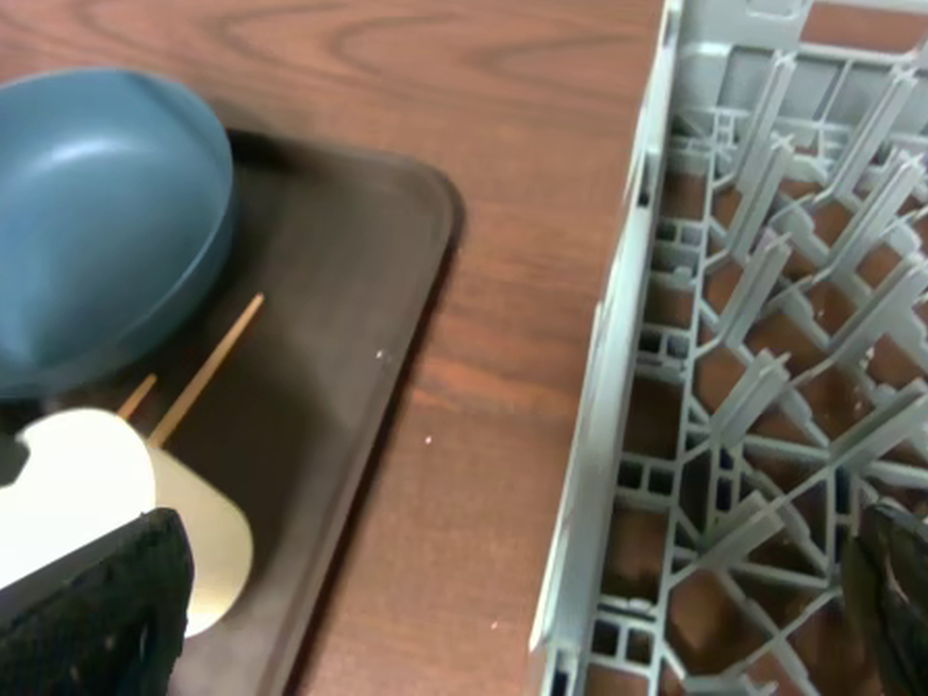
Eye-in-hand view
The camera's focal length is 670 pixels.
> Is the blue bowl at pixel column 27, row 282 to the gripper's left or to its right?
left
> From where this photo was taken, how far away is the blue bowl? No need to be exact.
approx. 0.37m
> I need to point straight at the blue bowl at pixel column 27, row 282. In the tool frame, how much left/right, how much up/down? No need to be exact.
left: 0.27m, then down: 0.06m
